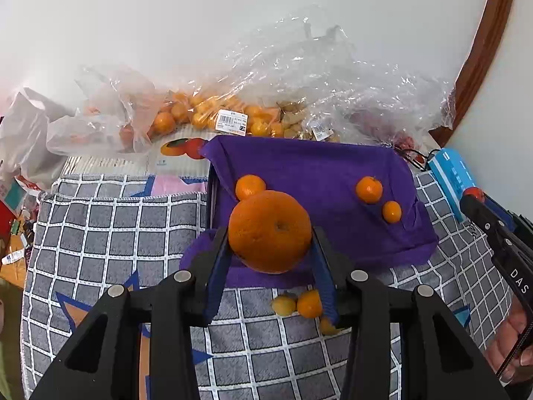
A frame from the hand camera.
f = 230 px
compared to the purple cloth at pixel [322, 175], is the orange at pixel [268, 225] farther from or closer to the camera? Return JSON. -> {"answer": "closer"}
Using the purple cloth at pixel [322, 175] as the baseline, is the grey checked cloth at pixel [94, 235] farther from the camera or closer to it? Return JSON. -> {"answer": "closer"}
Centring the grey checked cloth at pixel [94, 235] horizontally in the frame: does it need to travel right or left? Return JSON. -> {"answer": "right"}
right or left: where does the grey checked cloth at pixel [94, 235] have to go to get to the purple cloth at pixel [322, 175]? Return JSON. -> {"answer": "right"}
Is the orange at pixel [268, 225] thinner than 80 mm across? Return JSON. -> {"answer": true}
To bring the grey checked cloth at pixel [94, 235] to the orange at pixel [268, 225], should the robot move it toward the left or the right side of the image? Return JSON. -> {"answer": "right"}
